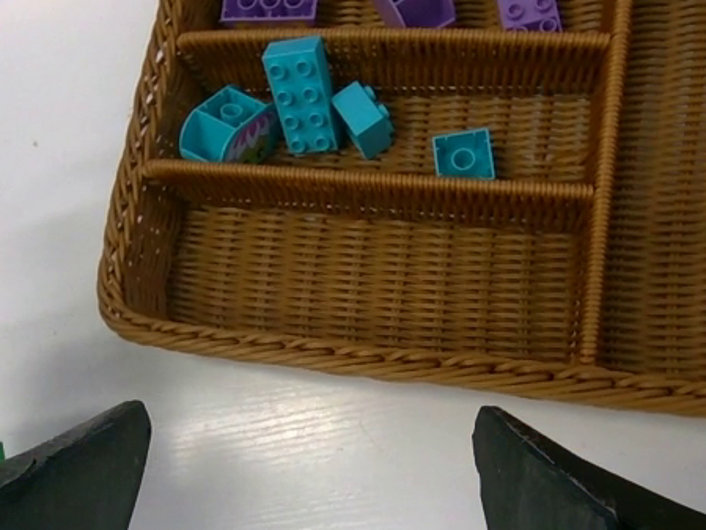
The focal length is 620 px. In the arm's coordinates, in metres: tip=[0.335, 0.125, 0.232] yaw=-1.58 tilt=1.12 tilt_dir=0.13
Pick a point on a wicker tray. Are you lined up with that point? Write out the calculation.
Wicker tray: at (654, 285)
Where the gripper would land, going straight down: (431, 457)
Gap right in the image: about 0.125 m
Gap up in the image: about 0.091 m
Image right, in the arm's axes = (cos(yaw), sin(yaw)) = (cos(-1.58), sin(-1.58)) = (-0.009, -1.000)
Image up, in the arm's axes = (-sin(yaw), cos(yaw)) = (1.000, -0.009)
Move = gap right * image right + gap up * image up = 0.125 * (-0.009, -1.000) + 0.091 * (1.000, -0.009) = (0.090, -0.126) m
New position = tip + move = (0.335, 0.125) + (0.090, -0.126) = (0.425, -0.001) m
Length of the move = sqrt(0.090^2 + (-0.126)^2) = 0.155 m
Lined up (within 0.02 m)? 0.155 >= 0.02, so no
